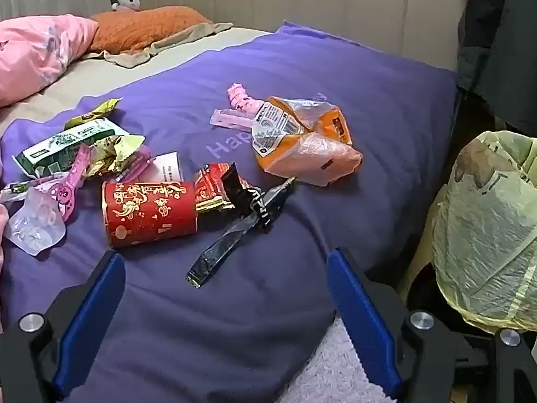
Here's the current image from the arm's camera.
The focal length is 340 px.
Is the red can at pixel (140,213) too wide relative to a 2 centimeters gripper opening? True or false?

True.

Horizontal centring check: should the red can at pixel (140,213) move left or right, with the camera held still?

Right.

